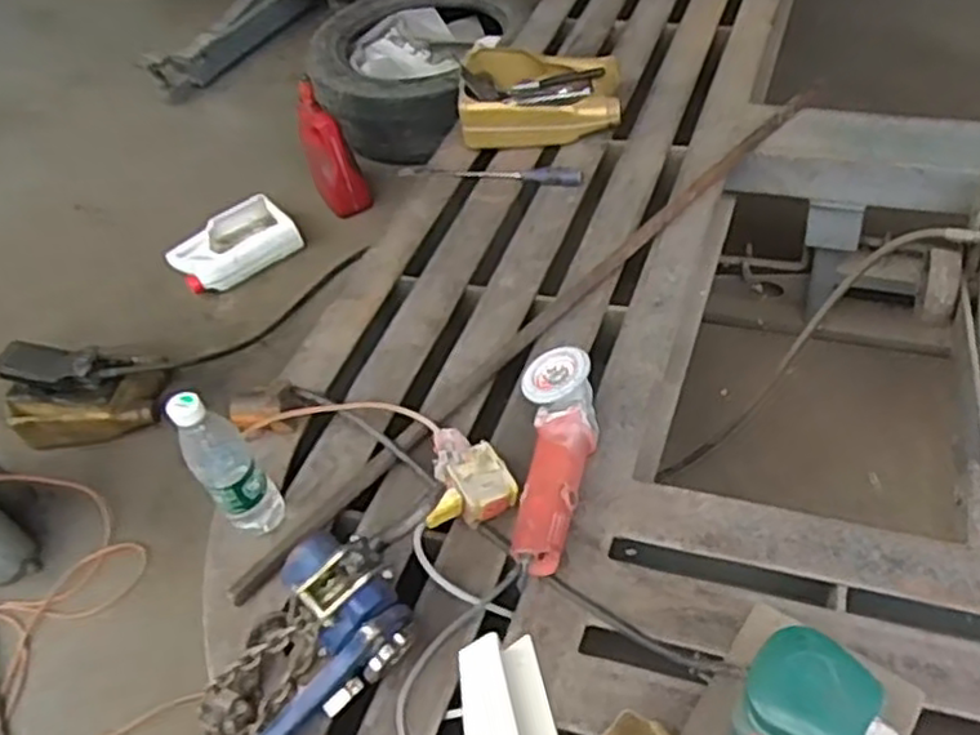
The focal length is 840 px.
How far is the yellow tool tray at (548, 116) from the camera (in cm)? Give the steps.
Endpoints: (458, 99), (619, 99)
True size ≈ 30.1 cm
Size in pixels = 619 - 458 = 161 px
Depth = focal length * true size / size in pixels = 840 * 30.1 / 161 = 157.0 cm
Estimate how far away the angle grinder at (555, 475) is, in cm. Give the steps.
Endpoints: (562, 345), (551, 575)
True size ≈ 27.8 cm
Size in pixels = sqrt((562 - 551)^2 + (575 - 345)^2) = 230 px
Depth = focal length * true size / size in pixels = 840 * 27.8 / 230 = 101.5 cm
